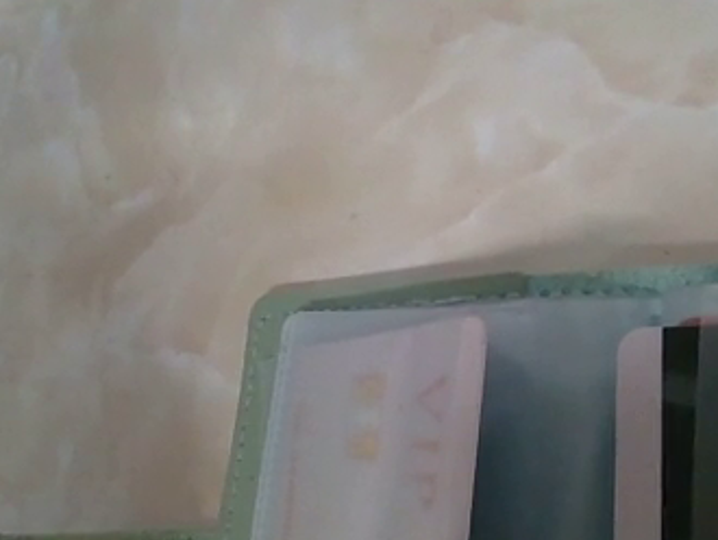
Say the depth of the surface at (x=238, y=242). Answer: It's 16.7 centimetres away.
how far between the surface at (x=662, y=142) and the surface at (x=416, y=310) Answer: Looks like 4.4 centimetres.
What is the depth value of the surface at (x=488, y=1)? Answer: Estimated at 14.2 centimetres.
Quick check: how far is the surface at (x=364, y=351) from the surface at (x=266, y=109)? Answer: Best guess: 6.7 centimetres.
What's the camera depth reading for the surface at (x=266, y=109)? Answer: It's 17.0 centimetres away.
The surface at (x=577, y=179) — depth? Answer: It's about 12.4 centimetres away.
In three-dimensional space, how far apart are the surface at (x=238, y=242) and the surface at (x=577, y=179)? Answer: Roughly 7.0 centimetres.
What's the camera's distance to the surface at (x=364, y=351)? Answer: Looks like 12.2 centimetres.
